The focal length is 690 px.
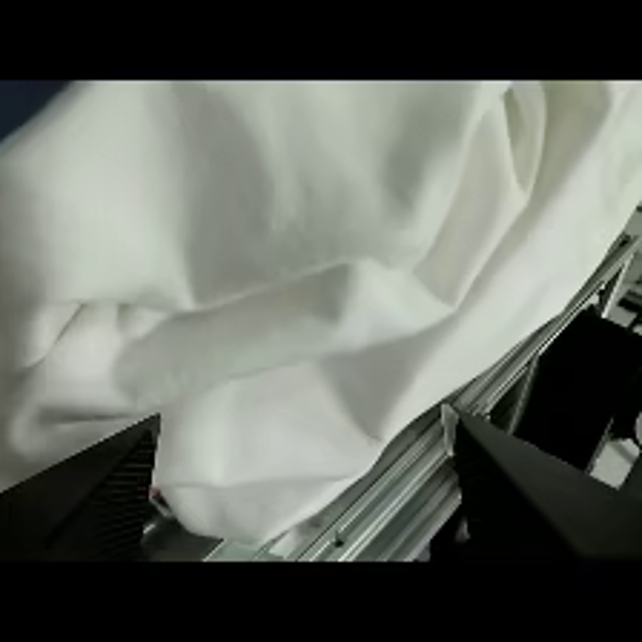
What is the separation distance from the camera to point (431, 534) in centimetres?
60.1

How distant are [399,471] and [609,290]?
0.396 metres

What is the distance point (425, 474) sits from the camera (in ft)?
1.627

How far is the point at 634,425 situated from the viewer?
58.3cm

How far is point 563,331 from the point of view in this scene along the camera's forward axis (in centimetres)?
61.4

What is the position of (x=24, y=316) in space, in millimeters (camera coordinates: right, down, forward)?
(-64, -4, 160)

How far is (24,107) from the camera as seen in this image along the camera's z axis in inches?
5.76

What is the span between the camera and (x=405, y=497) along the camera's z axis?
0.485 meters

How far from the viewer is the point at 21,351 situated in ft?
0.540

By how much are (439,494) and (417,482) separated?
0.334 ft

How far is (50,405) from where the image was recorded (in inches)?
6.96

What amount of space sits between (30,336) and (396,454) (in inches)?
13.54

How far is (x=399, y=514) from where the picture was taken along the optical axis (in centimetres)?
50.9

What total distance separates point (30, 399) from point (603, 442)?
544 millimetres

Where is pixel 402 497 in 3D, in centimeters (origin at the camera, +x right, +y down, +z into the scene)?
(7.2, 11.5, 47.8)

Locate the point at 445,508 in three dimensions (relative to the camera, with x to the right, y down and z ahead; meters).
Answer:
(0.126, 0.153, 0.595)
